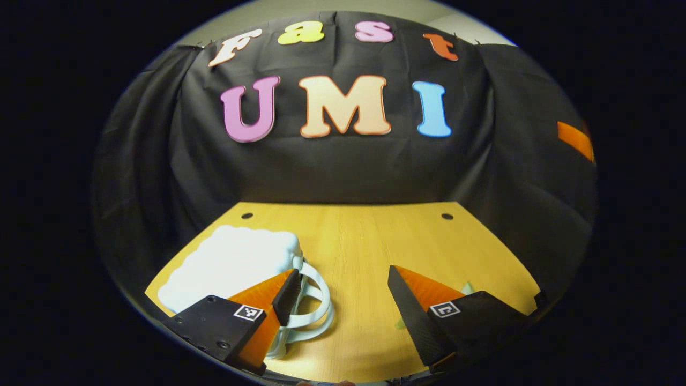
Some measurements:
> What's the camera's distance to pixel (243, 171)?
66.6 centimeters
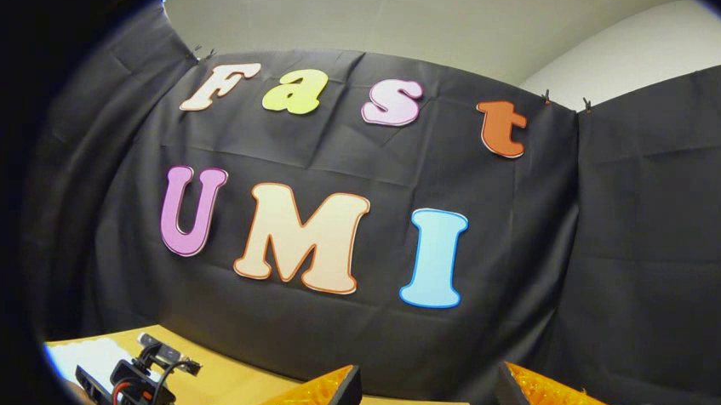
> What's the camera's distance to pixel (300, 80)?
93.2 centimeters
